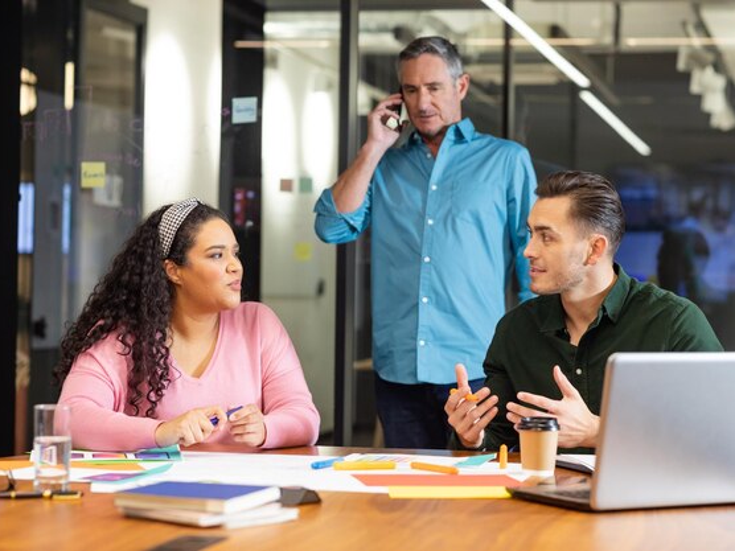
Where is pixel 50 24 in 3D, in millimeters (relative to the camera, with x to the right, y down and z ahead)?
(-1380, -1095, 5611)

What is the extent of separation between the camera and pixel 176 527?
1956 mm

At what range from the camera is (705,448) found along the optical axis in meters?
2.17

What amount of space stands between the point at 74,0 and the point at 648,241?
2.66 metres

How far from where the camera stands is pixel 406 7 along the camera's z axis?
5.17 metres

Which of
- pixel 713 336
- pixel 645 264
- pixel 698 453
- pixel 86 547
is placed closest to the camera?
pixel 86 547

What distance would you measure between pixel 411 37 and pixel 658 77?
989 mm

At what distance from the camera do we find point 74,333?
328 cm

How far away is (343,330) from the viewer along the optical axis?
510 cm

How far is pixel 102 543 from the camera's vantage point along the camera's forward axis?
1.85 m

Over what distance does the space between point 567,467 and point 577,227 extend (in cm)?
80

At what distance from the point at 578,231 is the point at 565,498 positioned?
1.15 m

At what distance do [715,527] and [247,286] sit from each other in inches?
133

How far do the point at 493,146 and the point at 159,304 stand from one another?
1375 millimetres

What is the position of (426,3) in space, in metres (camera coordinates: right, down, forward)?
(0.24, -1.09, 5.15)

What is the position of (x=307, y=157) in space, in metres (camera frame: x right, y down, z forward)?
(-0.24, -0.47, 5.17)

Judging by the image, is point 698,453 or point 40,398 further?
point 40,398

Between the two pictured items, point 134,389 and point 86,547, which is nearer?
point 86,547

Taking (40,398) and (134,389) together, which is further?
(40,398)

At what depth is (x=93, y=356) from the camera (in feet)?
10.5

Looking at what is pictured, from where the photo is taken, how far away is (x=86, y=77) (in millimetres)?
5551

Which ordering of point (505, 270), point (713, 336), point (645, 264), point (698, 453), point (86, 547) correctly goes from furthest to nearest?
1. point (645, 264)
2. point (505, 270)
3. point (713, 336)
4. point (698, 453)
5. point (86, 547)

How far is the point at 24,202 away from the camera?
560 centimetres
